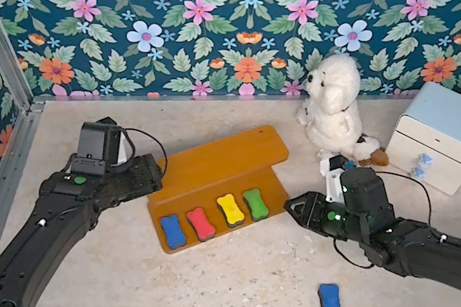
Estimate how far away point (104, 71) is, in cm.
120.7
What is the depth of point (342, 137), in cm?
106.7
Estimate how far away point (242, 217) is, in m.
0.975
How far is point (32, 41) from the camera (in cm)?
113.7
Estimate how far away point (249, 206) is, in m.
0.999
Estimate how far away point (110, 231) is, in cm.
99.4
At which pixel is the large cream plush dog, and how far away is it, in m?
(331, 110), 0.990 m
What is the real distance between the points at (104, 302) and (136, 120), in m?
0.474
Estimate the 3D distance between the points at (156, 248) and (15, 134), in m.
0.537
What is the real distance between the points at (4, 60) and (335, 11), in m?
0.809
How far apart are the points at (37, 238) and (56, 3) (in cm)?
69.2
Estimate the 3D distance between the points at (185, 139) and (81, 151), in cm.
48.2
